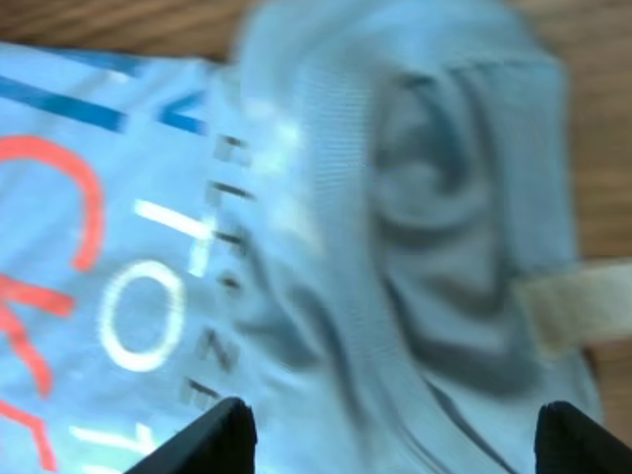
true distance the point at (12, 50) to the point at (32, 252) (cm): 8
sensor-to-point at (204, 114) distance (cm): 20
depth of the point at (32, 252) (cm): 23
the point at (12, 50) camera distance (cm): 21
